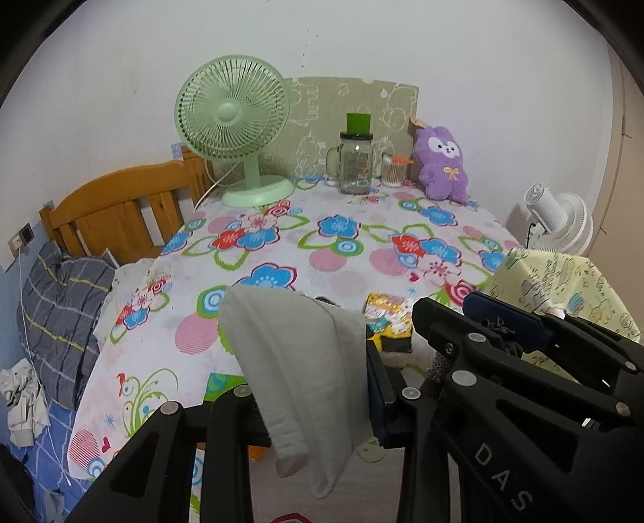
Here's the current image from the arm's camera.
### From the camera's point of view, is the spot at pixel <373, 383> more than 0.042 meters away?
yes

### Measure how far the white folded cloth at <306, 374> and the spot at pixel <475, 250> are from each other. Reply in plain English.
The segment joining the white folded cloth at <306, 374> and the spot at pixel <475, 250> has a length of 0.409 meters.

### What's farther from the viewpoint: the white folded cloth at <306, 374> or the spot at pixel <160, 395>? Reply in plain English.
Given the white folded cloth at <306, 374> and the spot at pixel <160, 395>, the farther one from the lens is the spot at pixel <160, 395>.

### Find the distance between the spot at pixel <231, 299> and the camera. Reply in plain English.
Measured from the camera, the spot at pixel <231, 299> is 0.067 meters away.

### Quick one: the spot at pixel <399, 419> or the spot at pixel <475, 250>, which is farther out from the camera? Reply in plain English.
Between the spot at pixel <475, 250> and the spot at pixel <399, 419>, the more distant from the lens is the spot at pixel <475, 250>.

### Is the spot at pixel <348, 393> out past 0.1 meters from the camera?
no

